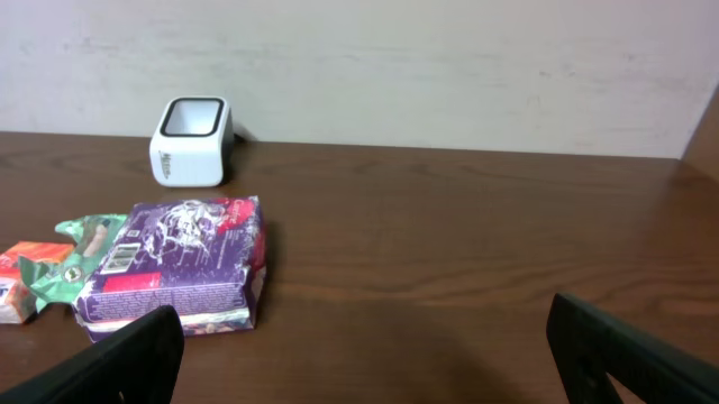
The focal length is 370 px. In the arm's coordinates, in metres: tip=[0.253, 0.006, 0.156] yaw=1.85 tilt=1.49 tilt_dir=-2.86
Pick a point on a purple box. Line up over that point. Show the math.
Purple box: pixel (183, 262)
Spot straight below the gripper: below the image
Error right in the image ≈ -0.127 m
Error up in the image ≈ 0.147 m
Image right, in the arm's axes = (cos(yaw), sin(yaw)) = (cos(1.85), sin(1.85)) = (-0.276, 0.961)
Image up, in the arm's axes = (-sin(yaw), cos(yaw)) = (-0.961, -0.276)
Move = error right × image right + error up × image up = -0.127 × (-0.276, 0.961) + 0.147 × (-0.961, -0.276) = (-0.106, -0.163) m
Goal = tip + move = (0.253, 0.006) + (-0.106, -0.163) = (0.147, -0.157) m
Distance to move = √((-0.106)² + (-0.163)²) = 0.194 m
Lined up to begin with (within 0.02 m)? 0.194 ≥ 0.02, so no
